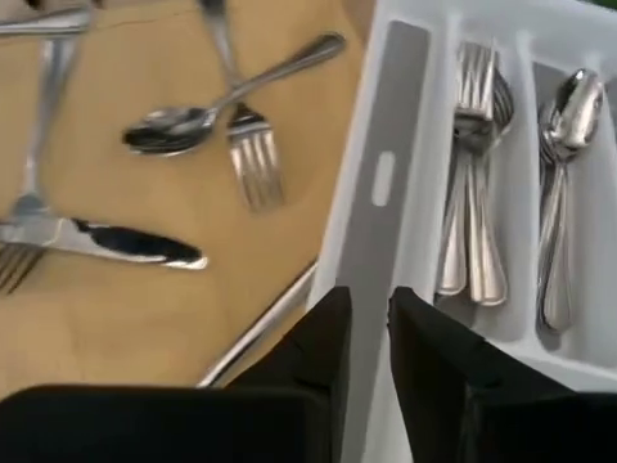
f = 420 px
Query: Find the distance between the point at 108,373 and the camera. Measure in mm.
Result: 229 mm
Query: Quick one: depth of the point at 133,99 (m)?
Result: 0.287 m
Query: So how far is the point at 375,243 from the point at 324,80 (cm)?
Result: 13.0 cm
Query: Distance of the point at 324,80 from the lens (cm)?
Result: 30.8 cm
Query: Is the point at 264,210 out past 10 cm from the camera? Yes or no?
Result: yes
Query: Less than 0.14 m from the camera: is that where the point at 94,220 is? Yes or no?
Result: no
